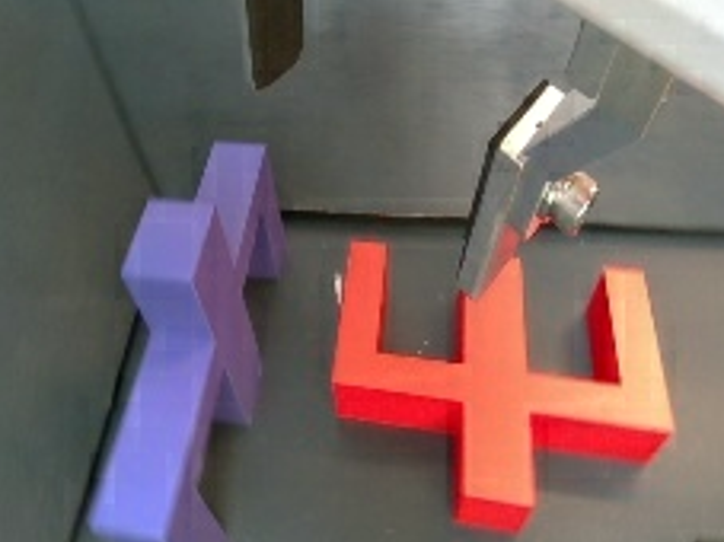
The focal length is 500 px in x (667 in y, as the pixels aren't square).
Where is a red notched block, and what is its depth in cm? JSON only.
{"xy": [495, 409], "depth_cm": 23.2}
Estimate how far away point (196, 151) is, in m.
0.33
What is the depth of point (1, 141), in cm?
27.0
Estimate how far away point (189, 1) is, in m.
0.32
